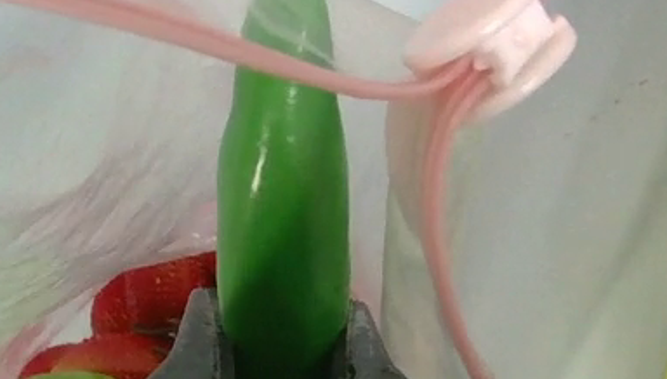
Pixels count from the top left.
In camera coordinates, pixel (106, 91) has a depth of 42.1 cm.
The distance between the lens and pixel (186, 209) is 38.6 cm.
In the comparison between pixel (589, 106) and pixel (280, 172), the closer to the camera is pixel (280, 172).
